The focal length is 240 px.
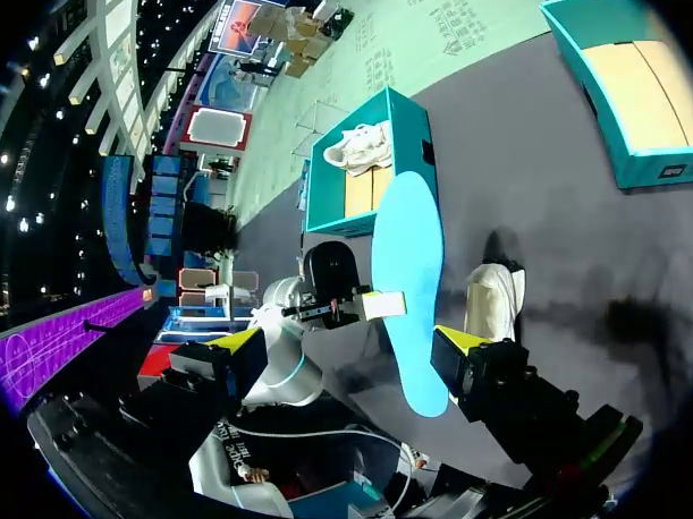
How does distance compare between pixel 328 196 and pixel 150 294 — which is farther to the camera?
pixel 150 294

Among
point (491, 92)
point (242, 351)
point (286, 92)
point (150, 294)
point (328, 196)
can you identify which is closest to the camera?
point (242, 351)

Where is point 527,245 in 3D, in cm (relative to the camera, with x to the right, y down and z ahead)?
(31.4, -1.9, 33.0)

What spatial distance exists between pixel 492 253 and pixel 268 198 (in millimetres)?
4434

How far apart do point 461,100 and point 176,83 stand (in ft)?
31.231

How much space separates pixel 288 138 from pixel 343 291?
4.156 meters

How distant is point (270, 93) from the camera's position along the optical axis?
5.401 metres

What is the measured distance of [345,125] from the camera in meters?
0.595

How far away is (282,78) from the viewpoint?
15.258 ft

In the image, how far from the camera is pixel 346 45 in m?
2.375

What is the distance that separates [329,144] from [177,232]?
24.908ft

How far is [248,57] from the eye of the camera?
16.403ft

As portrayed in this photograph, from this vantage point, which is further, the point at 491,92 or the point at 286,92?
the point at 286,92

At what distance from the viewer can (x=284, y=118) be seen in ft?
13.512

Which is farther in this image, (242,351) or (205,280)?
(205,280)

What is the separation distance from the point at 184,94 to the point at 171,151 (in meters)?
2.136

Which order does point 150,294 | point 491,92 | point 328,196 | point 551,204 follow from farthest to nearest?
point 150,294
point 328,196
point 491,92
point 551,204

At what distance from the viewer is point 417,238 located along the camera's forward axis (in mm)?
206

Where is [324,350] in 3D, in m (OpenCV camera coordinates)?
(-0.084, 0.355, 0.883)

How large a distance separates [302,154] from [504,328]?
195.7cm

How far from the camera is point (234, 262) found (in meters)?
6.312

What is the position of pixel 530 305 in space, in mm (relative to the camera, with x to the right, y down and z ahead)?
(316, 85, 321)

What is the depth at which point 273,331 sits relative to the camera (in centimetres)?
39.7
